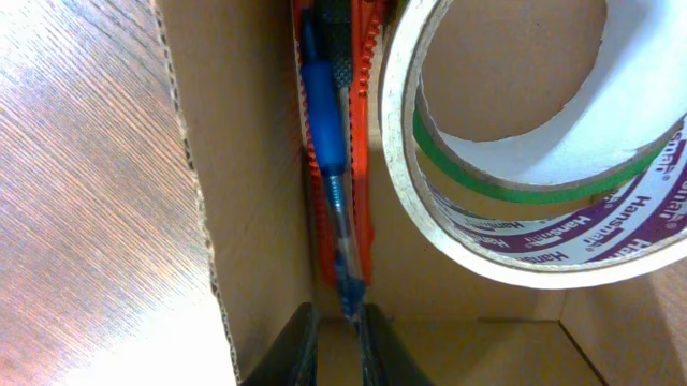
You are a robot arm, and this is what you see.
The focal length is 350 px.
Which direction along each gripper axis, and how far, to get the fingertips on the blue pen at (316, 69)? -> Left by 0.8 cm; up by 6.0 cm; forward by 5.1 cm
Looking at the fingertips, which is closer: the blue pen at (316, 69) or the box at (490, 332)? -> The blue pen
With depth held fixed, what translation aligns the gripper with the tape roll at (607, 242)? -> Right by 7.1 cm; up by 2.1 cm
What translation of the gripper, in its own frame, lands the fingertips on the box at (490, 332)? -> Right by 7.7 cm; down by 7.0 cm; forward by 6.2 cm
